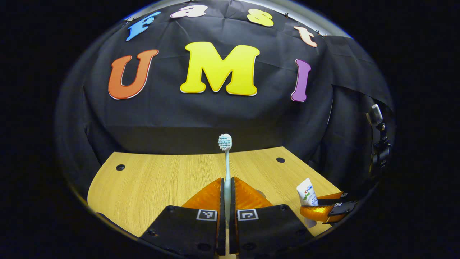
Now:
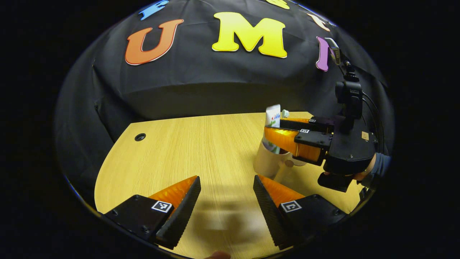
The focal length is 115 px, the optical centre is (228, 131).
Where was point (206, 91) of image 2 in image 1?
[175, 133]
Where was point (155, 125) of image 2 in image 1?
[133, 158]
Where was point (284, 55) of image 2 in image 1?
[254, 92]
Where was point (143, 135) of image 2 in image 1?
[123, 166]
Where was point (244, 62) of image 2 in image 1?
[210, 105]
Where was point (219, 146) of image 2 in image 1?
[180, 187]
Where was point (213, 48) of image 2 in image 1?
[181, 89]
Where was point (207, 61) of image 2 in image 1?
[176, 104]
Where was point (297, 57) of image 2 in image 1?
[269, 91]
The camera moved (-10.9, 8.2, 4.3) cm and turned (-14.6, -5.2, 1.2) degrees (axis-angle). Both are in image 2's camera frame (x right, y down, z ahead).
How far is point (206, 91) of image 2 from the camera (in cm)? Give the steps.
In image 1: (175, 133)
Lens distortion: too large to triangulate
Depth by eye ≈ 46.3 cm
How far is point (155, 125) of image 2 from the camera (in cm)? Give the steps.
In image 1: (133, 158)
Lens distortion: too large to triangulate
Depth by eye ≈ 45.9 cm
